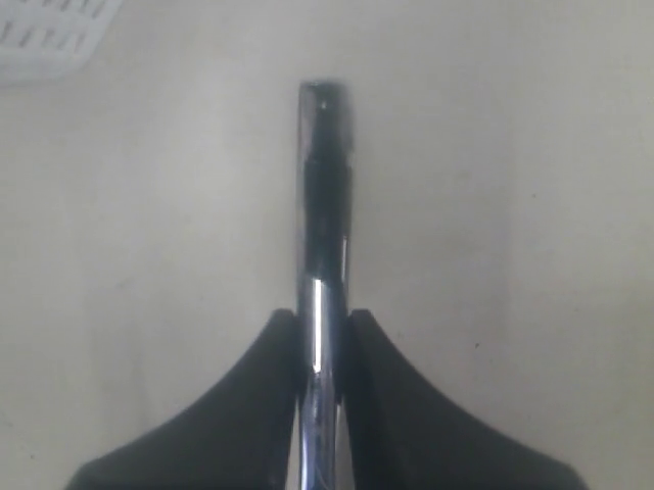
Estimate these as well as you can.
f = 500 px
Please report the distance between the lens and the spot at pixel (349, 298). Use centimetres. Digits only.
14.9
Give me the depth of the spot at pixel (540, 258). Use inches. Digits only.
5.7
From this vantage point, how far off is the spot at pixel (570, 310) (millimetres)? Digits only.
149
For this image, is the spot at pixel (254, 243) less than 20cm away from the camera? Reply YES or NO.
YES
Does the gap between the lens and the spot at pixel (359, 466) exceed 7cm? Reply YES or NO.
YES
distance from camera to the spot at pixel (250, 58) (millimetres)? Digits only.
134
